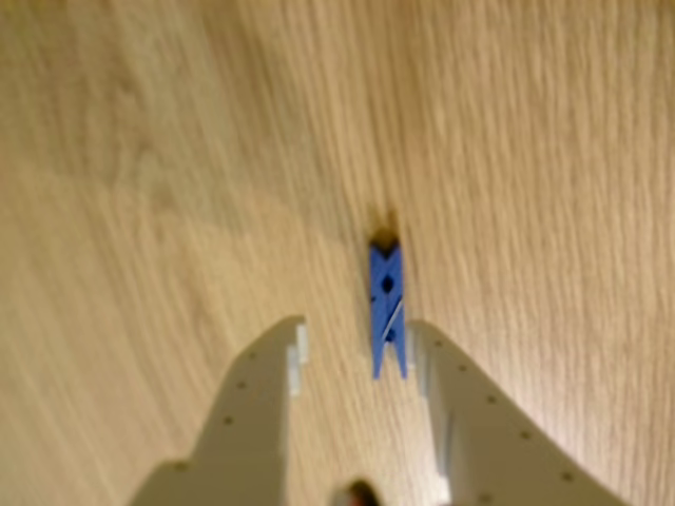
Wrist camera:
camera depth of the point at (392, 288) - 150mm.
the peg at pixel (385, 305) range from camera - 152mm.
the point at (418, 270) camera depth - 154mm.
